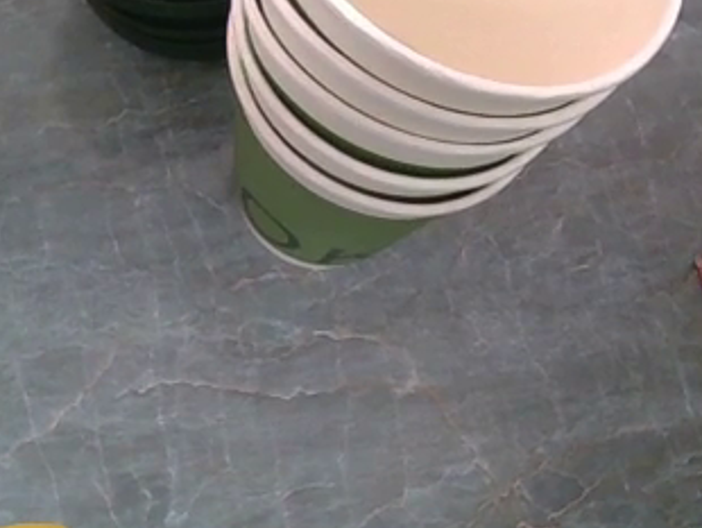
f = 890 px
d(the point at (646, 80), the point at (118, 279)) (inches): 9
camera proximity the point at (365, 517) vs the point at (646, 80): point at (365, 517)
the point at (542, 234) camera distance (inches): 14
sensor-to-point at (617, 114) distance (inches): 15
depth to the point at (118, 279) (inches): 12
